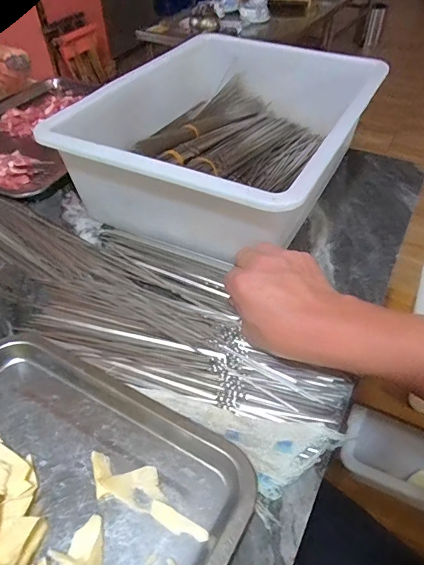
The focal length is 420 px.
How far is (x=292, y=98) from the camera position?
0.715 m

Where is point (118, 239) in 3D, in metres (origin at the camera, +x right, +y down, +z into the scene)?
(-0.118, -0.054, 0.540)

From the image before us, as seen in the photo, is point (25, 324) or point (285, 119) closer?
point (25, 324)

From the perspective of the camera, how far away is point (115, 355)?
0.421 m

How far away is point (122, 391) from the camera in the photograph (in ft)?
1.239

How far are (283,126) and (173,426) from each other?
1.781 ft

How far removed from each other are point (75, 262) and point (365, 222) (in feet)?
1.253

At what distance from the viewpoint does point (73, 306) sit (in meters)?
0.464

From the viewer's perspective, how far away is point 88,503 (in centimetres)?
32.8

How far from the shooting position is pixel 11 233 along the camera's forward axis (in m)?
0.542

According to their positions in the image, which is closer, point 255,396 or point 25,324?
point 255,396

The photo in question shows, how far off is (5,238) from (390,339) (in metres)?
0.462

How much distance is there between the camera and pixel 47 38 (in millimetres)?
1951

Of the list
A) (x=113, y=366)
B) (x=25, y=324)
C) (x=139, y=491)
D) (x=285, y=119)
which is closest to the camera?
(x=139, y=491)

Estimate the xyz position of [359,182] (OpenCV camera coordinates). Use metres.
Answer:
(0.224, -0.152, 0.640)

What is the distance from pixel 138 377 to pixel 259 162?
37.8cm

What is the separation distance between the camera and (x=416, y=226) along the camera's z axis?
1.651 metres

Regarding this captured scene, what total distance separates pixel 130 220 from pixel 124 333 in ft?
0.555

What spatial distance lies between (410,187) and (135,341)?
1.546 ft

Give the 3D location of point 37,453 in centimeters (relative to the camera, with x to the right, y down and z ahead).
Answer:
(-14.6, 14.3, 35.3)

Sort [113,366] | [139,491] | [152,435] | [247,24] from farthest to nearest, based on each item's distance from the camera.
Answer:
[247,24]
[113,366]
[152,435]
[139,491]

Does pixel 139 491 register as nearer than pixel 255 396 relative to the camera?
Yes

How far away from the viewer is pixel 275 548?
12.08 inches
